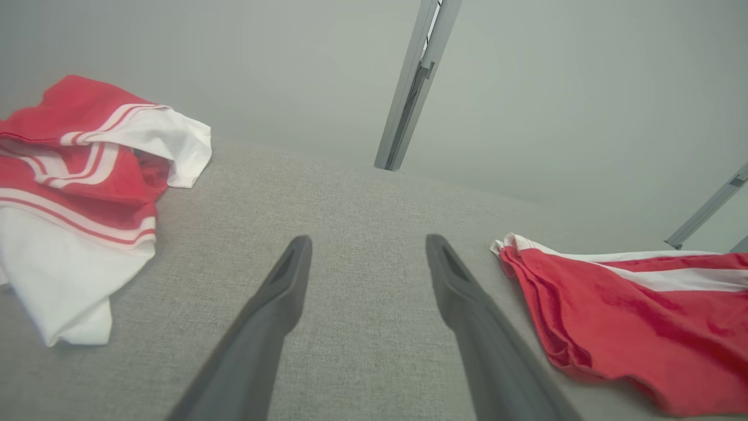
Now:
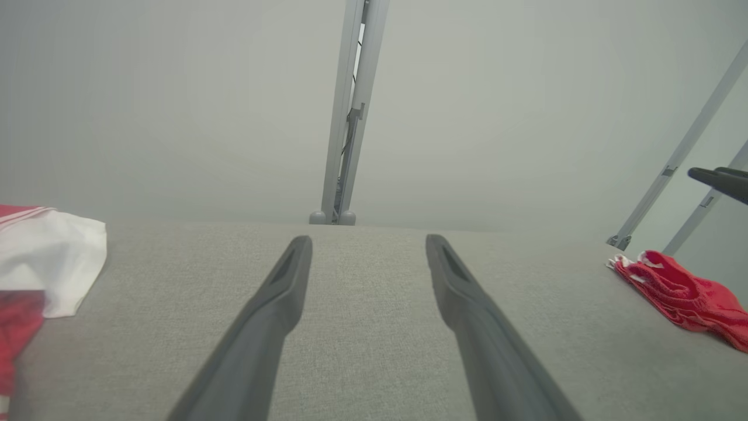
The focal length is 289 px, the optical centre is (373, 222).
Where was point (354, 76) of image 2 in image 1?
[428, 37]
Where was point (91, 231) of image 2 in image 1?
[199, 132]
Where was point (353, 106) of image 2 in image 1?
[422, 64]
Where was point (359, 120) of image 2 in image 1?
[425, 79]
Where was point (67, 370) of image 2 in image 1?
[190, 221]
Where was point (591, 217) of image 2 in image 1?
[644, 216]
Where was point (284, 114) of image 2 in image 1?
[357, 66]
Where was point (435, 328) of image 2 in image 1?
[485, 255]
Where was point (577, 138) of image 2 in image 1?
[644, 129]
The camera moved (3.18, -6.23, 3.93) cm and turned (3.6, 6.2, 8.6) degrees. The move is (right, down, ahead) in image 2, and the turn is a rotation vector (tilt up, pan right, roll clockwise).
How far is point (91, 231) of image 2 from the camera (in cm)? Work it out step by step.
Match in image 1: (199, 132)
Lens distortion: too large to triangulate
Estimated depth ≈ 28.0 cm
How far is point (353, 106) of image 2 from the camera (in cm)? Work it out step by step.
Match in image 1: (422, 64)
Lens distortion: small
Corrected for the turn = (422, 64) rotated by (-3.6, -6.2, -8.6) degrees = (368, 85)
Shift in y = 85 - 106 = -21 px
Pixels from centre = 85 - 222 = -137 px
Depth = (focal length · move down - pixels from centre · move ahead) / shift = (289 · (-6.23) - (-137) · 3.93) / (-21) = (-1800.47 - (-538.41)) / (-21) = -1262.06 / (-21) = 60.1 cm
